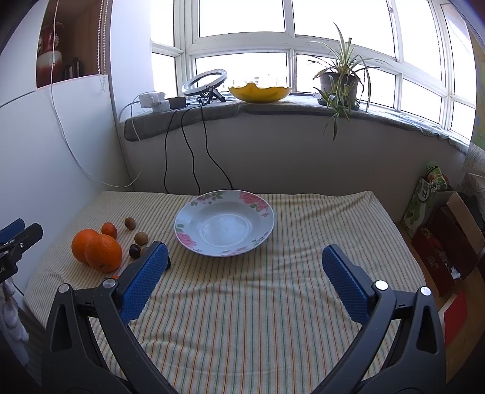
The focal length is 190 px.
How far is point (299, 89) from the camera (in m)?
1.116
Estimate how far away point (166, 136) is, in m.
0.543
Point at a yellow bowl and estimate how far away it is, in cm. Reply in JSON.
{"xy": [250, 93], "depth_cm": 46.8}
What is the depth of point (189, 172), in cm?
59.5
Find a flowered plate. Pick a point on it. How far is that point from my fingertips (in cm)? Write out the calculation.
Where the fingertips would meet: pixel (245, 243), depth ~ 12.9 cm
Flowered plate: pixel (221, 223), depth ~ 35.9 cm
Ahead = object depth - fingertip depth = 35.9 - 12.9 = 23.0 cm
Right of the fingertips ~ -4.4 cm
Down from the fingertips ~ 2.6 cm
Total distance = sqrt(ahead**2 + right**2 + down**2) = sqrt(23.0**2 + (-4.4)**2 + 2.6**2) = 23.6 cm
